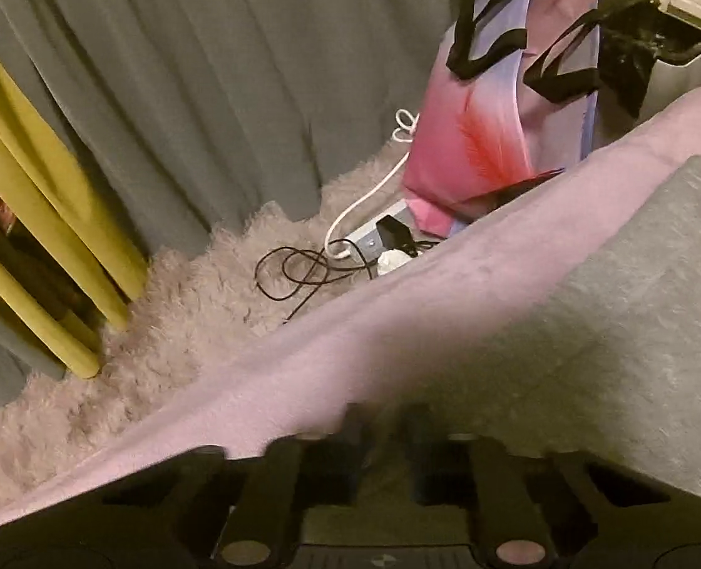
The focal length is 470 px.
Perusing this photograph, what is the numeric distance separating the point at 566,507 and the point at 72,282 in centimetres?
87.2

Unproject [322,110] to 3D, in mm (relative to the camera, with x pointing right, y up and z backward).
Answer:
(-51, 297, -759)

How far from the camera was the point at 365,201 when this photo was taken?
2.830 feet

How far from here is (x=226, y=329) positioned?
2.577 ft

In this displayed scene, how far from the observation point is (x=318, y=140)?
31.47 inches

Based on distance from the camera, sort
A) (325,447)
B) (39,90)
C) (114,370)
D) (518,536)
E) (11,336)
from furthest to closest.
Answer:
(114,370)
(11,336)
(39,90)
(325,447)
(518,536)

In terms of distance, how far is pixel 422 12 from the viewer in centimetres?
71.5

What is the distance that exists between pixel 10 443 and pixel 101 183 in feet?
2.020

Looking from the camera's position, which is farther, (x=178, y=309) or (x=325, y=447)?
(x=178, y=309)

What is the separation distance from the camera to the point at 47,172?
60.5 centimetres

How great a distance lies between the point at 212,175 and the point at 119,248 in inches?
8.25

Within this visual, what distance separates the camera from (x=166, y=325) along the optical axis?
0.828 meters

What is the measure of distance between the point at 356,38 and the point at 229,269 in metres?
0.470

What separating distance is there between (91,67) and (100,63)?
16 millimetres

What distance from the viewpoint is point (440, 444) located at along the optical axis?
92mm

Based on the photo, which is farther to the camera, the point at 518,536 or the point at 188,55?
the point at 188,55

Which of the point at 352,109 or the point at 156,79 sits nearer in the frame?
the point at 156,79

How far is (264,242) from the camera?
874 millimetres

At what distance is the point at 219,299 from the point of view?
82.7cm

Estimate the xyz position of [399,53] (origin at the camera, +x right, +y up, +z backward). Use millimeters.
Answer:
(80, 409, -751)

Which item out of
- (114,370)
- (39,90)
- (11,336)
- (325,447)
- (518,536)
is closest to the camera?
(518,536)

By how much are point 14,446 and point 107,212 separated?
569mm

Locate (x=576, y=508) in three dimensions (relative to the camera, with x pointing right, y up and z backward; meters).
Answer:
(0.036, -0.036, -0.062)
